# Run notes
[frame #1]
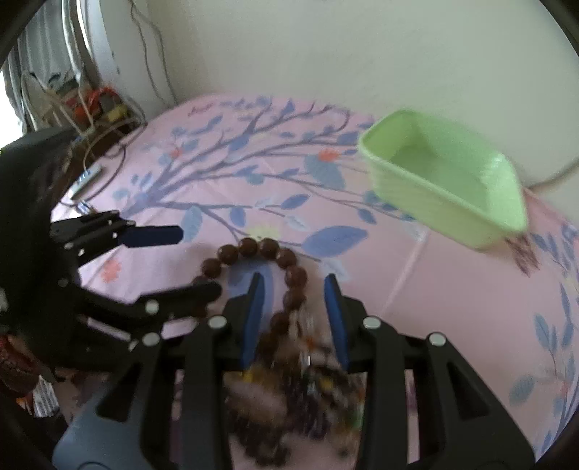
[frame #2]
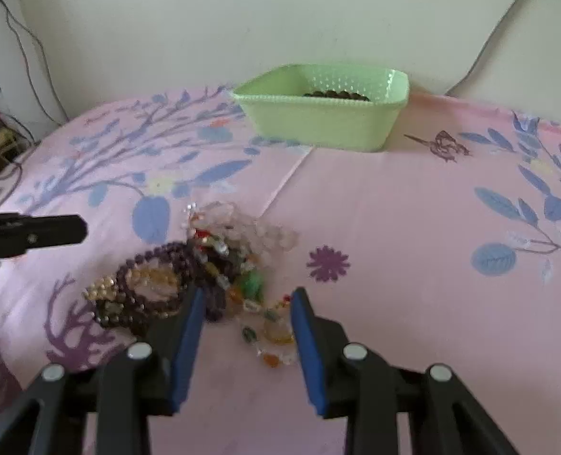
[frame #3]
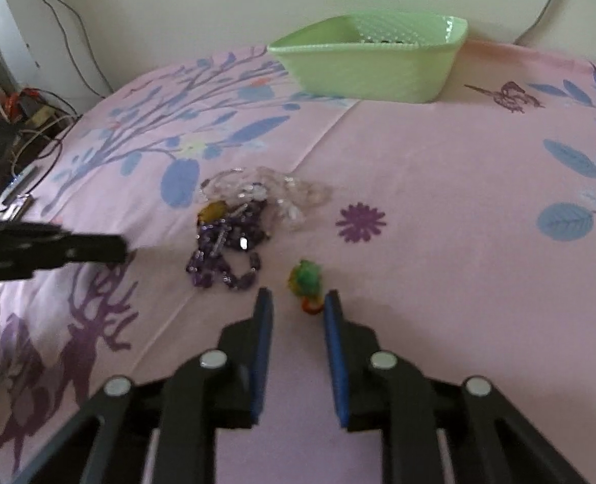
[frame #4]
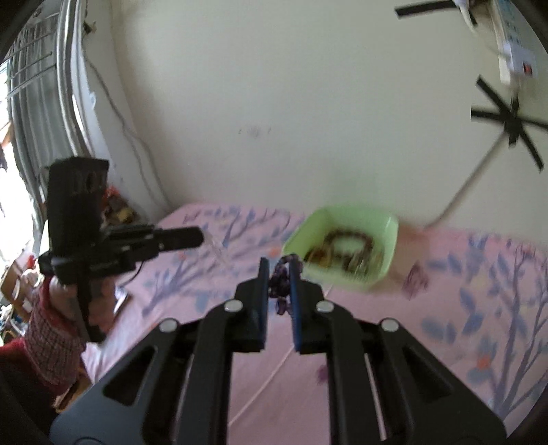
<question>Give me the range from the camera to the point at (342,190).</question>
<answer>40.3 cm</answer>
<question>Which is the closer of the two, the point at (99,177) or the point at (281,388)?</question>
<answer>the point at (99,177)</answer>
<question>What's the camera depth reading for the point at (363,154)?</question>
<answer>33.6 cm</answer>
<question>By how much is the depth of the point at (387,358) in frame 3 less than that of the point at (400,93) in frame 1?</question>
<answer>16.5 cm</answer>
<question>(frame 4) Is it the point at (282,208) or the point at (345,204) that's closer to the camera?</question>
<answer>the point at (345,204)</answer>
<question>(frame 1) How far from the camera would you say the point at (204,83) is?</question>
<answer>45.4 cm</answer>
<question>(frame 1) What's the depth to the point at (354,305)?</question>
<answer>9.3 cm</answer>
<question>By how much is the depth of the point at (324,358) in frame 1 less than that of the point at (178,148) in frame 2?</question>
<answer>19.9 cm</answer>
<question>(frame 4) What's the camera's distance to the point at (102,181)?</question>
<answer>17.2 cm</answer>
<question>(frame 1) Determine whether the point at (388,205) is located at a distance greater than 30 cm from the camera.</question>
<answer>no</answer>
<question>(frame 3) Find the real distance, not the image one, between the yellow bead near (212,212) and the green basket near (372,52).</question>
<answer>16.1 cm</answer>
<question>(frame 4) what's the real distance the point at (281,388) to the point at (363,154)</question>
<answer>38.0 cm</answer>
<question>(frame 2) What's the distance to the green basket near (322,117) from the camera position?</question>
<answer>24.3 cm</answer>
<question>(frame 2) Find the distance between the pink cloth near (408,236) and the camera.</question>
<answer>18.0 cm</answer>
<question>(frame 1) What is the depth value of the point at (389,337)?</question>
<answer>6.8 cm</answer>
